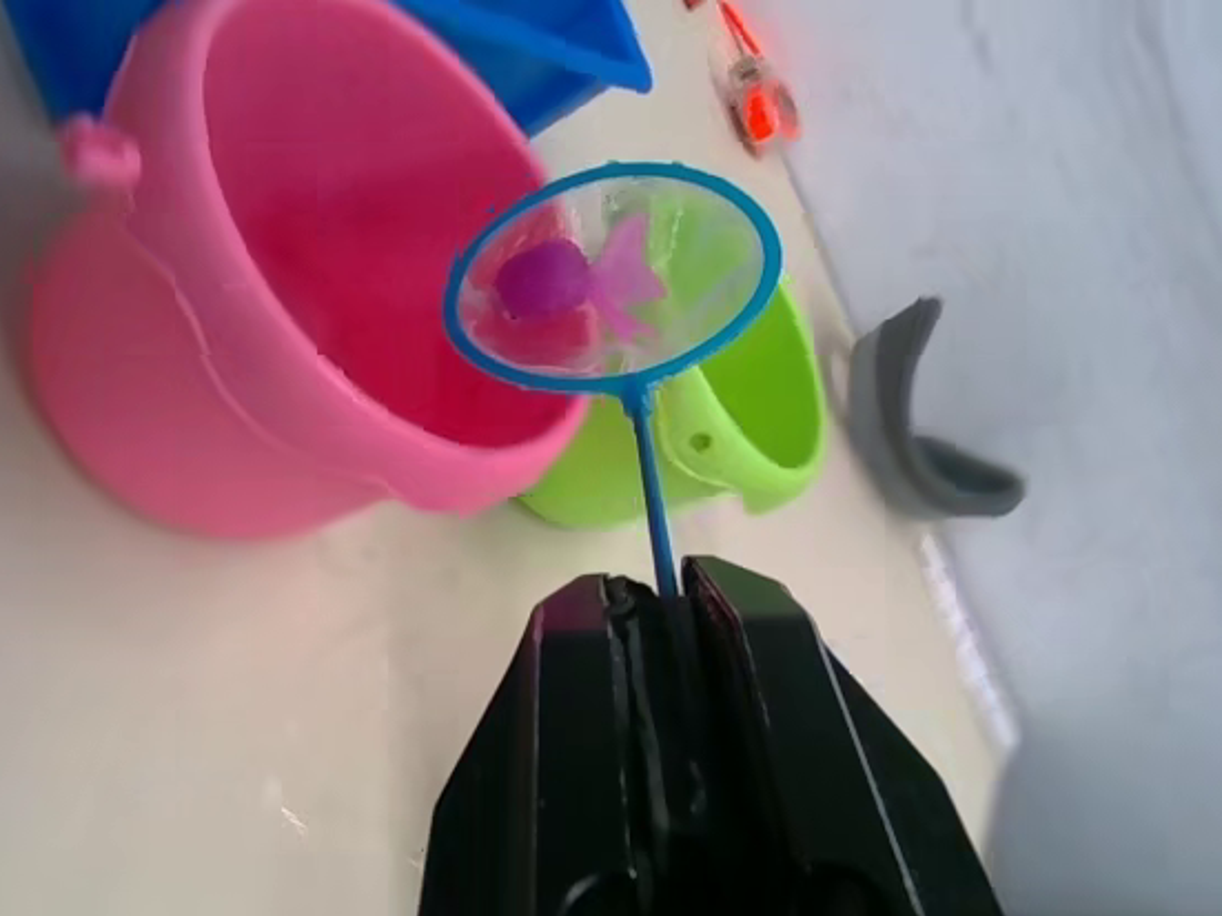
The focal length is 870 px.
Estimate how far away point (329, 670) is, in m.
0.242
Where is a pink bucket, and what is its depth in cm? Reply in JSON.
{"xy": [249, 371], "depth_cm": 15.7}
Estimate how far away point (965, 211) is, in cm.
67.3
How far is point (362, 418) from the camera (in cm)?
16.5
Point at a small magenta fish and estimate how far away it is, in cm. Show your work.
Location: (548, 278)
Edge pixels: (507, 313), (650, 271)
Size in the image = √((650 - 507)² + (313 - 271)²) = 149 px
True size ≈ 3.3 cm
Depth = focal length · true size / size in the image = 870 · 3.3 / 149 = 19.3 cm
